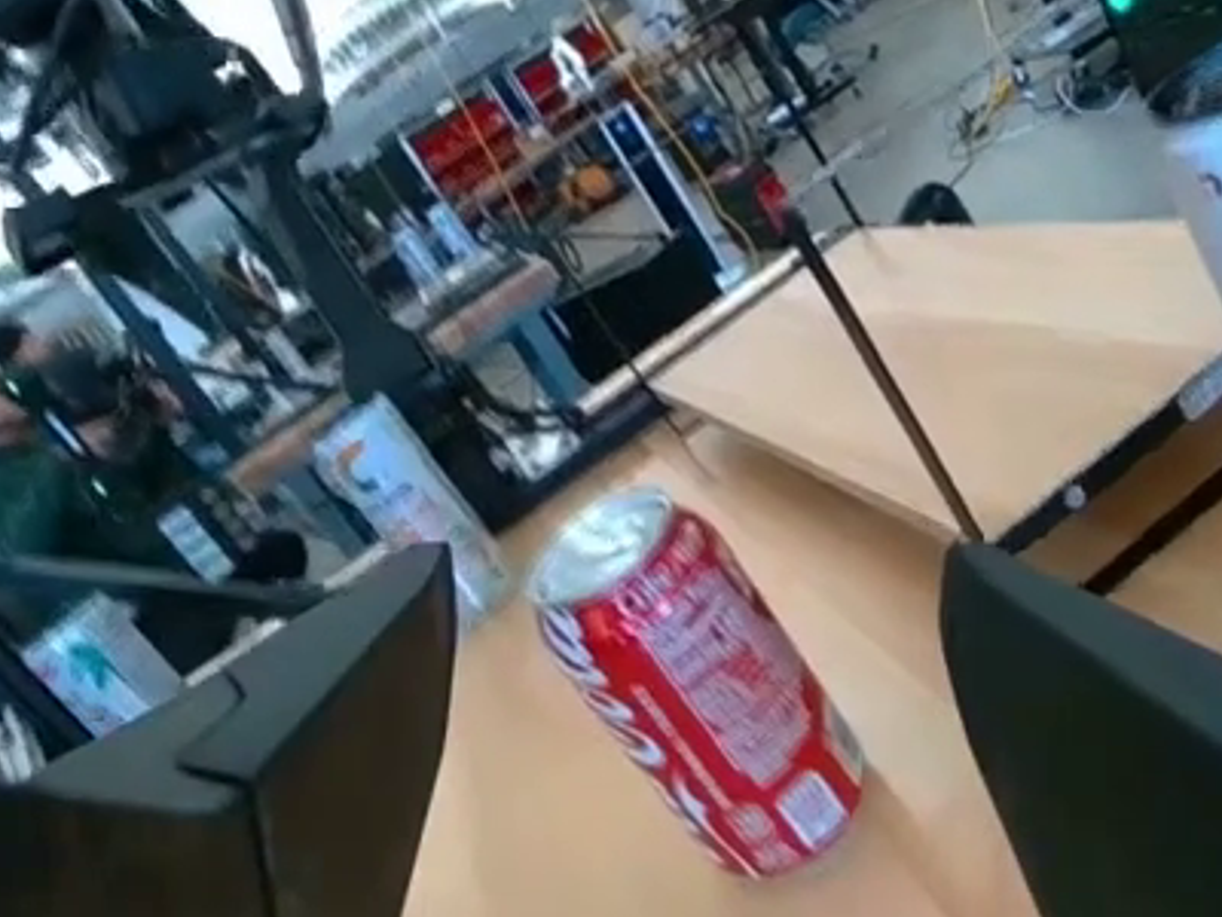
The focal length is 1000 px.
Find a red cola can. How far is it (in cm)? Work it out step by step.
Location: (667, 643)
Edge pixels: (581, 515), (814, 856)
Apparent size = √((814 - 581)² + (856 - 515)²) = 413 px
Actual size ≈ 13.0 cm
Distance = focal length · actual size / apparent size = 1000 · 13.0 / 413 = 31.5 cm
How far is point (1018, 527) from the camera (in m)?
0.333
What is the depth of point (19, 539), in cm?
218.8
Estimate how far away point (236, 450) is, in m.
2.272
